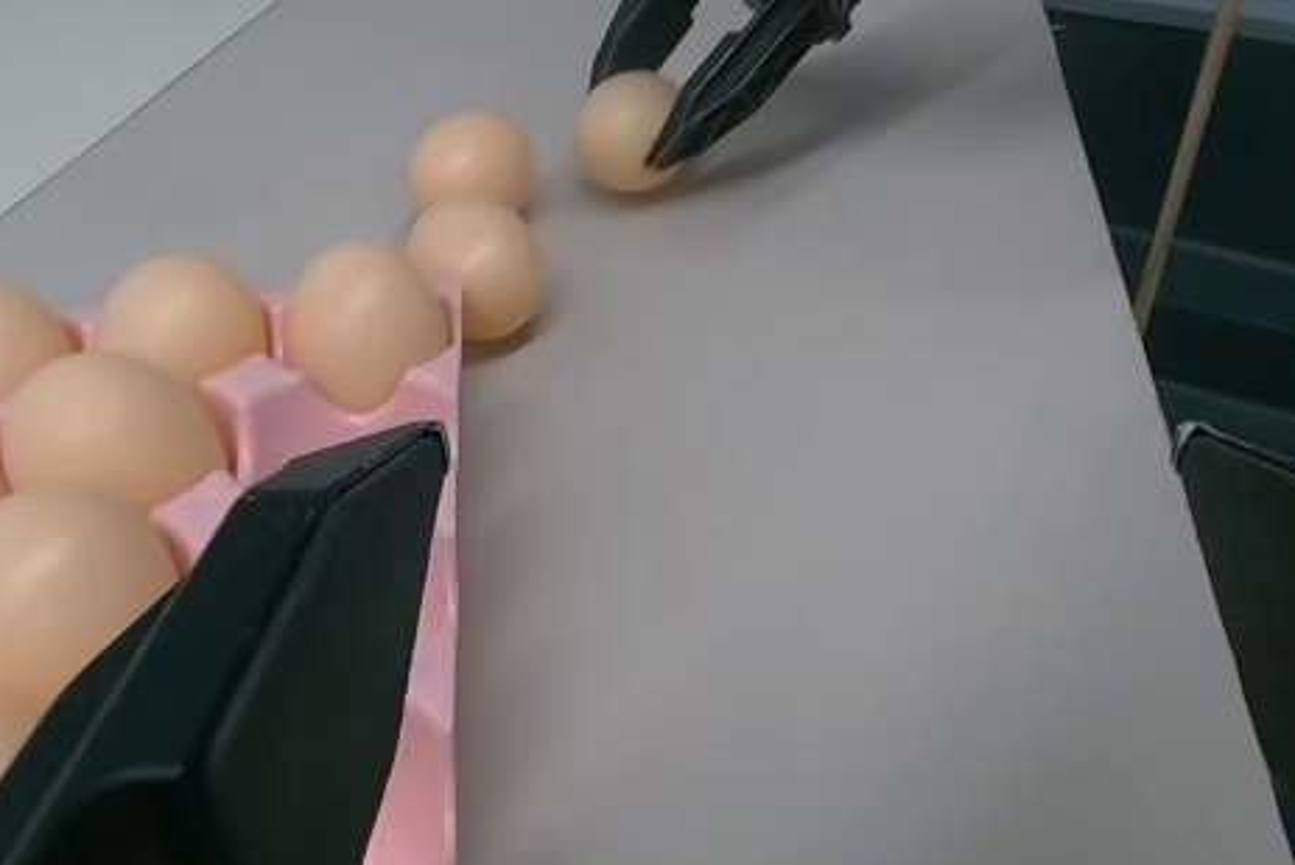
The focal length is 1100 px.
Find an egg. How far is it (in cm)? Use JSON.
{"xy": [96, 424], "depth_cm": 20.6}
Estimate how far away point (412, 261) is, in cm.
28.8
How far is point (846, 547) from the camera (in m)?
0.252
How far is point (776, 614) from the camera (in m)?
0.238
